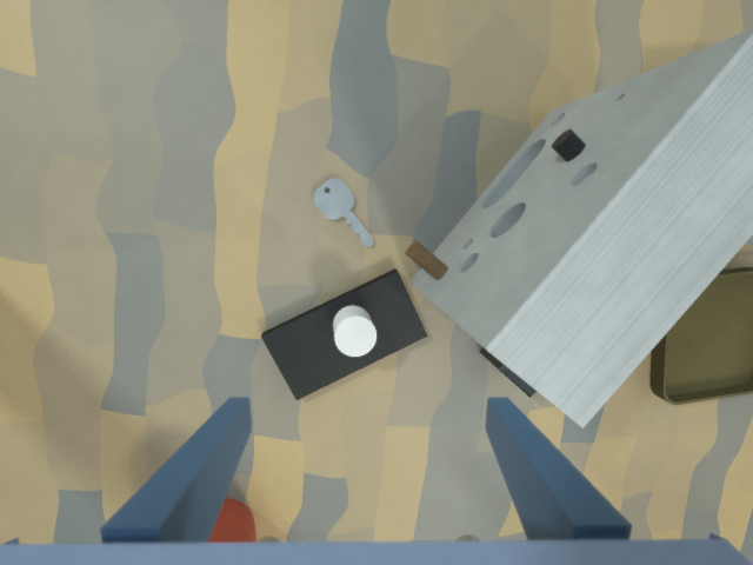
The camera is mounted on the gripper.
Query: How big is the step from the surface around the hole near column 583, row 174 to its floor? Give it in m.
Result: 0.005
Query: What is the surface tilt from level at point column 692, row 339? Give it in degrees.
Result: 0
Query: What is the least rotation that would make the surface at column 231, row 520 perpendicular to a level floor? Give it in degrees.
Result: 7
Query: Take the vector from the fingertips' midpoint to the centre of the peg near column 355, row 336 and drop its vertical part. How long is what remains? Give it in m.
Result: 0.019
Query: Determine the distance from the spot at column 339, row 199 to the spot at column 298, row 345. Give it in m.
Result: 0.106
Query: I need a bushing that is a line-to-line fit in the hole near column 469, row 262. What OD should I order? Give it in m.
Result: 0.014
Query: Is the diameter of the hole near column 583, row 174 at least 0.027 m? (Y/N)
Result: N
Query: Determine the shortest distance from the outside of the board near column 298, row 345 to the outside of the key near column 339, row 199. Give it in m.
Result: 0.023
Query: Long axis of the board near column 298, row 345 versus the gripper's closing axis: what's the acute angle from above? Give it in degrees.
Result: 25
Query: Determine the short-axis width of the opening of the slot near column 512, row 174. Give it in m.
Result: 0.031
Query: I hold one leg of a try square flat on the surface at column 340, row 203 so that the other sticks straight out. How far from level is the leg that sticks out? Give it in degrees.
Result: 90
